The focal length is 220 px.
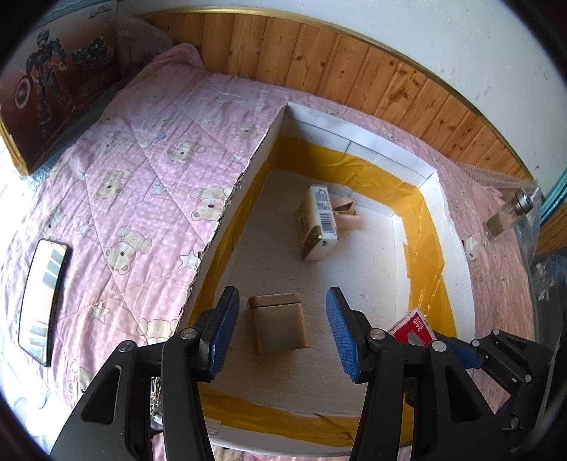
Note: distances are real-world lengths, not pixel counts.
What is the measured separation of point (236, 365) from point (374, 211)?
0.288 m

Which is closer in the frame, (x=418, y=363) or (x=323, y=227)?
(x=418, y=363)

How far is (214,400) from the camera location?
0.137 metres

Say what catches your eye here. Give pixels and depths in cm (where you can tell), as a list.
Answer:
- white charger (470, 248)
- white-and-yellow carton (319, 222): 22.5 cm
- white foam box (383, 153): 24.1 cm
- pink stapler (349, 215): 28.9 cm
- glass jar (507, 216)
- gold tin (278, 323): 17.2 cm

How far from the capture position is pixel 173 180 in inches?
10.99

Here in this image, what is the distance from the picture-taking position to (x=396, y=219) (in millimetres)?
315

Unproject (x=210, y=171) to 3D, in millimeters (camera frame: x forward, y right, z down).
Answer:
(301, -103, -93)

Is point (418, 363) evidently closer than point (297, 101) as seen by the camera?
Yes

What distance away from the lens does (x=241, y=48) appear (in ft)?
1.417

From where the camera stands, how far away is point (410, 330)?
123 mm

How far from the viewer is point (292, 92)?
1.620 feet

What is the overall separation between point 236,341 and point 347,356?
0.150 metres

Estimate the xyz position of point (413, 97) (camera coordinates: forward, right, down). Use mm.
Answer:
(447, 380, -394)

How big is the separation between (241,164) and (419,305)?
1.031 feet

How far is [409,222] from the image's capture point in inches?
11.12

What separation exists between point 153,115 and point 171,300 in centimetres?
38.4

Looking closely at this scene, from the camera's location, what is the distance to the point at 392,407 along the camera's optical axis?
4.1cm
